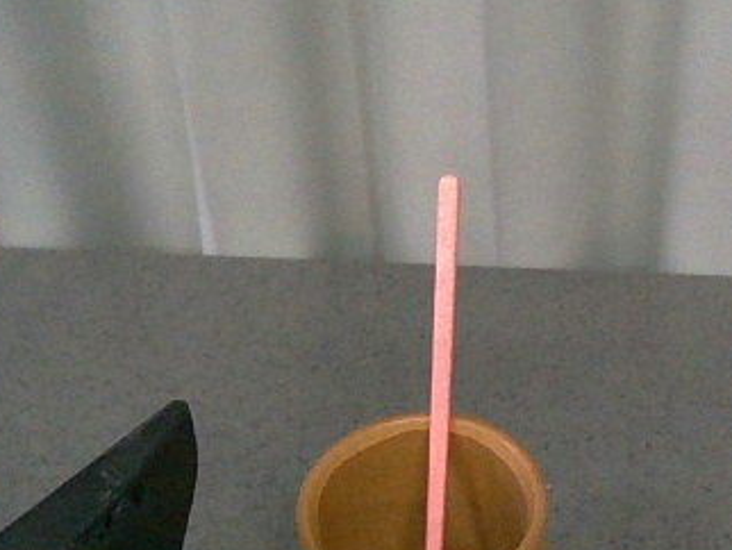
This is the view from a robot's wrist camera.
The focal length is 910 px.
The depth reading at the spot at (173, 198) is 72 cm.
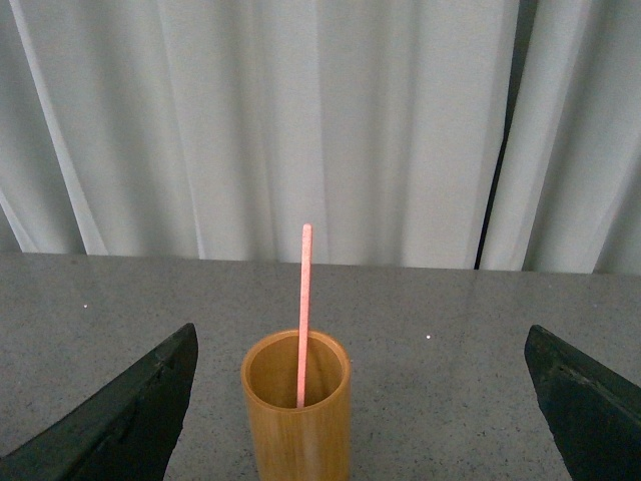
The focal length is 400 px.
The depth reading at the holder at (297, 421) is 26 cm.
